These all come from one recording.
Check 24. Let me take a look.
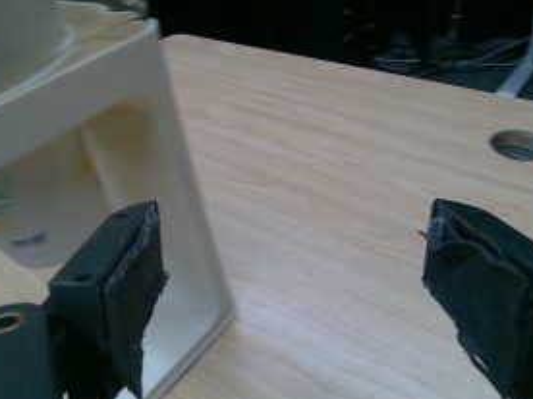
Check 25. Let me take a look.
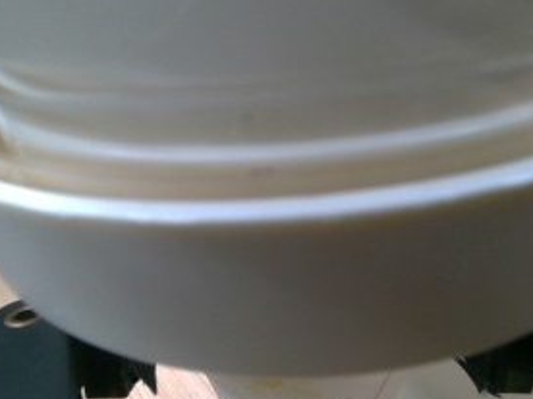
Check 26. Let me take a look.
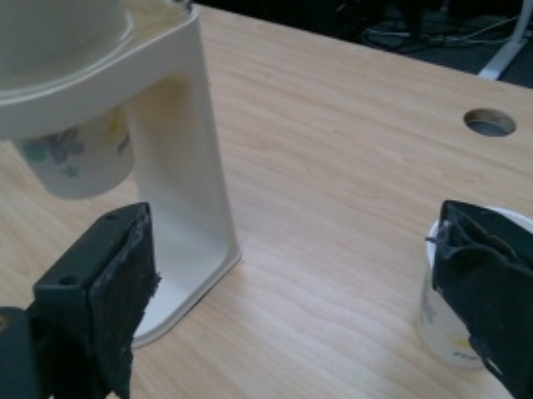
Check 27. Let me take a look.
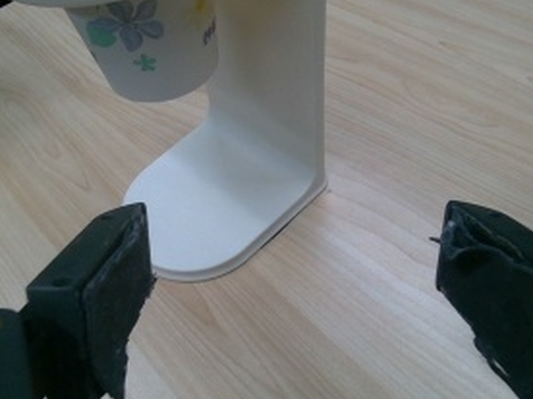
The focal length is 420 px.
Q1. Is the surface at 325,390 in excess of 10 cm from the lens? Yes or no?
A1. yes

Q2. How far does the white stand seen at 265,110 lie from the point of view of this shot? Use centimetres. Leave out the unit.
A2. 24.9

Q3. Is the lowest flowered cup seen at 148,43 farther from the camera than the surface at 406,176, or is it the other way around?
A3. surface at 406,176

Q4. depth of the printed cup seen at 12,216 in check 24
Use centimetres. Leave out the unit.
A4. 16.3

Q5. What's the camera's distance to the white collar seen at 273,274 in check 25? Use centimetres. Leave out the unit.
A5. 5.5

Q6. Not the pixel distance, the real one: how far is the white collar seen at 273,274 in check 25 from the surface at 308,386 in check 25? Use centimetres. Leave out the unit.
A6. 3.5

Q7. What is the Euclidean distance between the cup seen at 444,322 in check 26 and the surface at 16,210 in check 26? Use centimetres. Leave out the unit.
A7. 36.5

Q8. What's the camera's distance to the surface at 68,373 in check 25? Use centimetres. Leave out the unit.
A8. 5.8

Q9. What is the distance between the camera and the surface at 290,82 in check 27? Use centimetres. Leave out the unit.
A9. 21.5

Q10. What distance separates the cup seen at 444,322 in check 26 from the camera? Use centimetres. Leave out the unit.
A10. 24.0

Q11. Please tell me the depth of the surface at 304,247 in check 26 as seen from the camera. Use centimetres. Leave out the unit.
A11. 33.3

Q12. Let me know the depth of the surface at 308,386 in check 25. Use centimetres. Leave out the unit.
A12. 7.8

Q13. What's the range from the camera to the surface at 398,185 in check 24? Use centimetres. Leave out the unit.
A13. 35.7

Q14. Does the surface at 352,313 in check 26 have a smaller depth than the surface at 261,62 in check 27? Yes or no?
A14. no

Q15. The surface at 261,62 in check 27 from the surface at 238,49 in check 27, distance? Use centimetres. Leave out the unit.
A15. 1.8

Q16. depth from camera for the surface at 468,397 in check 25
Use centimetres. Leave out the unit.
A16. 20.4

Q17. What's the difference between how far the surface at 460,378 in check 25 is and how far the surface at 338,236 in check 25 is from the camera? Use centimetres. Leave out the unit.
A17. 15.9

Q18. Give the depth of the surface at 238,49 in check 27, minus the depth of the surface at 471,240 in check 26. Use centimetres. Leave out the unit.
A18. 14.2

